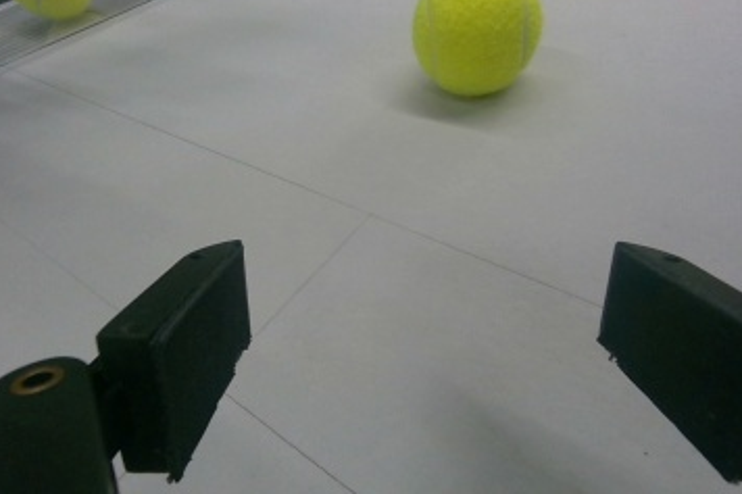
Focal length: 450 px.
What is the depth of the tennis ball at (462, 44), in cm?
22.7
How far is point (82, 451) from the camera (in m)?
0.051
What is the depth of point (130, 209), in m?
0.221
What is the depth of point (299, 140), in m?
0.246
